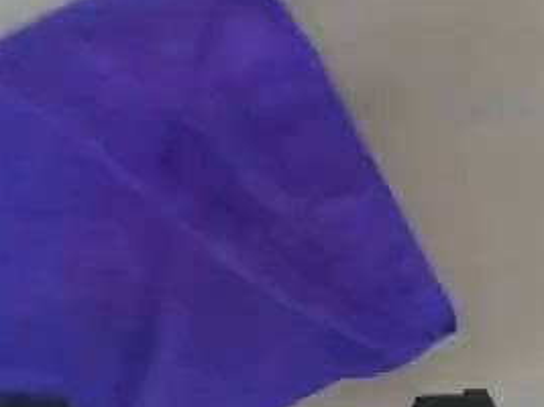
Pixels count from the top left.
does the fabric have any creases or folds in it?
yes, there are creases running across the fabric.
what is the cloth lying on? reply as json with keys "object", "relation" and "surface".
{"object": "cloth", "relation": "on", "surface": "plain flat surface"}
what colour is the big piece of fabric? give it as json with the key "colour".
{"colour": "purple"}
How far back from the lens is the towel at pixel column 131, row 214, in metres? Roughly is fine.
0.45 m
